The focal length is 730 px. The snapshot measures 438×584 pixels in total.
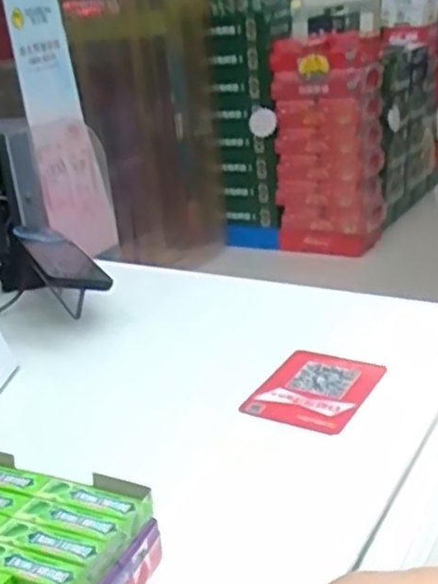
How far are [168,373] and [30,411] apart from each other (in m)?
0.217

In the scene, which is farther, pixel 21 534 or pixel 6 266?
pixel 6 266

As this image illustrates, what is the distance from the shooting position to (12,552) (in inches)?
16.57

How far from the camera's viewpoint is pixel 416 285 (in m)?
2.717

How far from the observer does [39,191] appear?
3.677 ft

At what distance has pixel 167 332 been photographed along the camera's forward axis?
917 millimetres

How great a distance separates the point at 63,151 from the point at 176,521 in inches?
23.47

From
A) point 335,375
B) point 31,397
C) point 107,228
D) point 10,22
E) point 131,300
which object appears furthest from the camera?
point 107,228

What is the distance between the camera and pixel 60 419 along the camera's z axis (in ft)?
2.647

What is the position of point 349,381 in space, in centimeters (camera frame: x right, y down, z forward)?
(12.0, 8.3, 68.3)

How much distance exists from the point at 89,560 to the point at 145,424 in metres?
0.513

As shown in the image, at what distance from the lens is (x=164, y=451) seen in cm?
92.1

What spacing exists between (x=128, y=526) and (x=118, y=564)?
23 millimetres

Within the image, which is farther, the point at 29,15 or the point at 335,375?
the point at 29,15

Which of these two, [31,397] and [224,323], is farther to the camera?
[224,323]

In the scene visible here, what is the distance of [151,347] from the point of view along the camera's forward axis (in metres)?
0.917

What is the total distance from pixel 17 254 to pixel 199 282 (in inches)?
10.26

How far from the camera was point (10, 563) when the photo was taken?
0.412 meters

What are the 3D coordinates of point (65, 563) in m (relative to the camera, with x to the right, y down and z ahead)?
(-0.088, 0.157, 0.412)

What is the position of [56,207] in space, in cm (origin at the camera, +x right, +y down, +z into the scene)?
(-26.3, -13.6, 116.6)

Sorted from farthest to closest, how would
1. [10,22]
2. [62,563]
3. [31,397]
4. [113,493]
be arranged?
1. [10,22]
2. [31,397]
3. [113,493]
4. [62,563]

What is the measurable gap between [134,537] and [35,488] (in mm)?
86

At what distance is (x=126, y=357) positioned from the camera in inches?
35.83
